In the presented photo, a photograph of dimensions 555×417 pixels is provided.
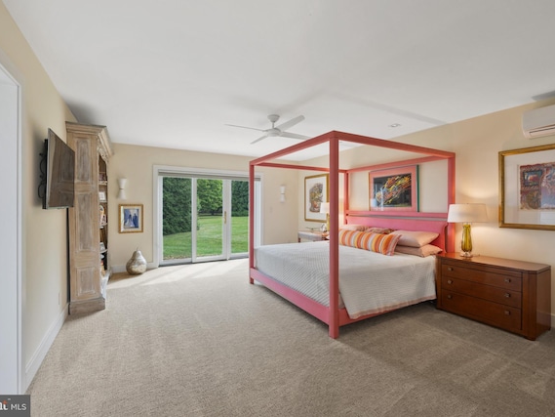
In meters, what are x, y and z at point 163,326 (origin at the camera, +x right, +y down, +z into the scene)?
(-1.20, 1.24, 2.86)

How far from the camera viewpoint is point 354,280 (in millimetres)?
2824

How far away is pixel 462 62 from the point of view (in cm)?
217

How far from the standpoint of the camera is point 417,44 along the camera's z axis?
1.93 m

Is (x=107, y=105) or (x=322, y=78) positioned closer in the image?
(x=322, y=78)

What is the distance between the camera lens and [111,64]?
2.23m

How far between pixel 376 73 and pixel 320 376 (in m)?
2.50

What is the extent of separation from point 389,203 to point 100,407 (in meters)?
4.37

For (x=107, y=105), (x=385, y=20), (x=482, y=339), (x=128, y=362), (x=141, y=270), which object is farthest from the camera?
(x=141, y=270)

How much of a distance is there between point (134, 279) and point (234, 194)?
105 inches

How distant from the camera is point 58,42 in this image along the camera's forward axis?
1.92 metres

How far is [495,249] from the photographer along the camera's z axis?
3.31 metres

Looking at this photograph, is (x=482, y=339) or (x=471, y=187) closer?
(x=482, y=339)

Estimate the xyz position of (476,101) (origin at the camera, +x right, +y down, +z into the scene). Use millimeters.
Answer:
(2130, -1150, 2940)

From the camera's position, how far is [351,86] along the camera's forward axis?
8.63ft

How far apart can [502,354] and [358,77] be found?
8.85 feet

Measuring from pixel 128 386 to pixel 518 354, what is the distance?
314cm

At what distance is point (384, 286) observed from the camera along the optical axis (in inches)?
117

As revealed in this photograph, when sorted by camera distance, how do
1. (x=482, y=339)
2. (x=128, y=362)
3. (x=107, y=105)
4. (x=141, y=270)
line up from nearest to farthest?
1. (x=128, y=362)
2. (x=482, y=339)
3. (x=107, y=105)
4. (x=141, y=270)

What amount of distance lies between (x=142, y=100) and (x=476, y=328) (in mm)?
4298

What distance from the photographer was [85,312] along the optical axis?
317 cm

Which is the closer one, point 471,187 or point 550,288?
point 550,288

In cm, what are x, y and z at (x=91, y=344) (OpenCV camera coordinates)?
(-171, 124, 248)
